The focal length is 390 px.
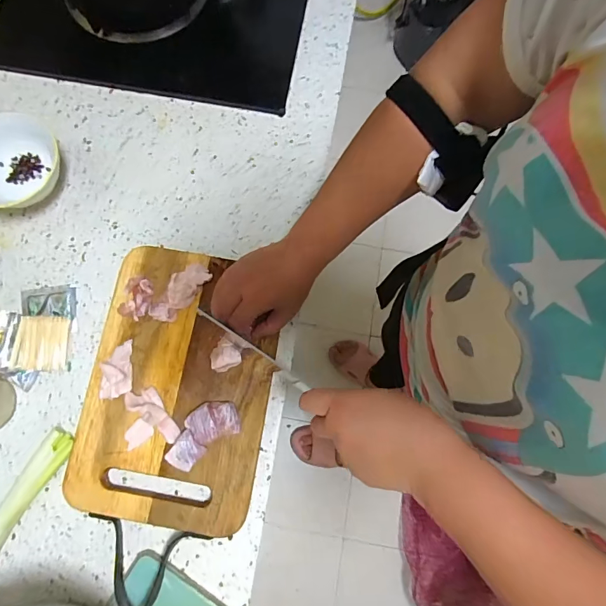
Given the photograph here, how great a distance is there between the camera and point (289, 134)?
539mm

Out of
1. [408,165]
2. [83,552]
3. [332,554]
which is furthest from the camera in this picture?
[332,554]

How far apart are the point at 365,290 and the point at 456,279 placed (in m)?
0.958

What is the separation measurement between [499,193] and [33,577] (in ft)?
1.845

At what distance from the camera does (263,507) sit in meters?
0.431

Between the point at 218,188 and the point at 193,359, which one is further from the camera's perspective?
the point at 218,188

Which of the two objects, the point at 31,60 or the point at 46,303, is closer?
the point at 46,303

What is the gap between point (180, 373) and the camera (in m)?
0.435

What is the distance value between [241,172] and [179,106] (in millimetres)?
133

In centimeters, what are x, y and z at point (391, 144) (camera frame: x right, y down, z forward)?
(7.3, -13.3, 33.7)

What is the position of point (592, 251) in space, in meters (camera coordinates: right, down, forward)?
(0.135, -0.024, 0.194)

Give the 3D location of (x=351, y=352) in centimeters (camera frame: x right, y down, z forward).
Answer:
(14.2, 14.9, 120.0)

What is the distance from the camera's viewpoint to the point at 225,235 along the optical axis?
0.501 m

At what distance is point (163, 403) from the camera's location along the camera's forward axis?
42.4 cm

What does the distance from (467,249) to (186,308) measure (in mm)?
298

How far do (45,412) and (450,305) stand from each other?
17.81 inches

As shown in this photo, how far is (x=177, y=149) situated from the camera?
52.1 cm

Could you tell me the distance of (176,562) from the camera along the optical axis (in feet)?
1.349

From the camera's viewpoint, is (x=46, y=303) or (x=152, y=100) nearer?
(x=46, y=303)

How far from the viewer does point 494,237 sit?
0.811 feet

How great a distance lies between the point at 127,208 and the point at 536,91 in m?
0.445

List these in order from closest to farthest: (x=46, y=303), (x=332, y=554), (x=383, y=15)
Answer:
1. (x=46, y=303)
2. (x=332, y=554)
3. (x=383, y=15)

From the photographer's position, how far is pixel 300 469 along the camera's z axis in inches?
54.97
